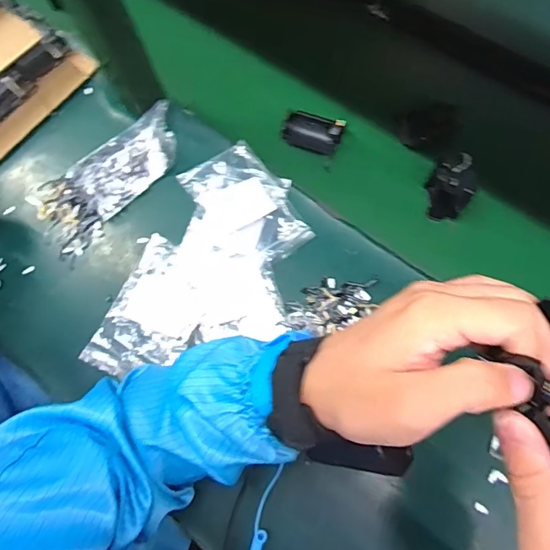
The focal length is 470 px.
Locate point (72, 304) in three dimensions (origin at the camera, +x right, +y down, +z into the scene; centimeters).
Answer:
(-22.4, 3.1, 53.5)

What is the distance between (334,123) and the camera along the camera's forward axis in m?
0.55

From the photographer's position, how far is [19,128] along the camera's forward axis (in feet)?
2.02

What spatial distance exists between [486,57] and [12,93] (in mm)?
673

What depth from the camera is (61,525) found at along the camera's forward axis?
0.982 feet

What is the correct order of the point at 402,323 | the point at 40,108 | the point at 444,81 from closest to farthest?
1. the point at 402,323
2. the point at 40,108
3. the point at 444,81

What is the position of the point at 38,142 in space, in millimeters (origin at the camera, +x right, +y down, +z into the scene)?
(-314, -178, 624)

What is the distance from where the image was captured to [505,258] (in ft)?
1.73

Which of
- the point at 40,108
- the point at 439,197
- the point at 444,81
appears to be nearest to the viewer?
the point at 439,197

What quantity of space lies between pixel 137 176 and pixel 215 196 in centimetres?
10.1

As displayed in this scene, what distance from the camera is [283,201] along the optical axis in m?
0.54

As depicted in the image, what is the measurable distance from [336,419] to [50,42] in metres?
0.64

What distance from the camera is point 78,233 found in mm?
564

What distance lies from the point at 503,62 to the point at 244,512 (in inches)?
26.63

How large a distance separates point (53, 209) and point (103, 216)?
68 mm

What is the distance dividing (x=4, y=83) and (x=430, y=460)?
665 mm

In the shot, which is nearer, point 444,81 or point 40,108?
point 40,108

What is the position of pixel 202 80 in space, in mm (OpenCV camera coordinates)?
(-102, -274, 642)

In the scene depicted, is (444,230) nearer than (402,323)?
No

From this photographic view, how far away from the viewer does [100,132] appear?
2.036ft

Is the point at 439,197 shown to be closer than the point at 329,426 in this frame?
No

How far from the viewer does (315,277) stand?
508 mm

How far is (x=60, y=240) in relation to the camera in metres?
0.57
